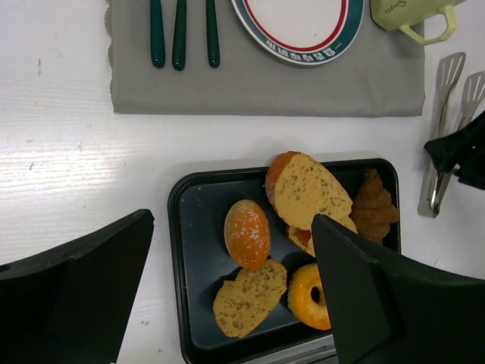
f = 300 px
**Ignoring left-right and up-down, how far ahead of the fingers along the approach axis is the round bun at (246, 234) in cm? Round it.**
9 centimeters

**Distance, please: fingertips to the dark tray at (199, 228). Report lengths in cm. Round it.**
22 centimeters

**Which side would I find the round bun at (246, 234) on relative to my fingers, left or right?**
right

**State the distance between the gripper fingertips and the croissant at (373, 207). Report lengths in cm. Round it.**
32 centimeters

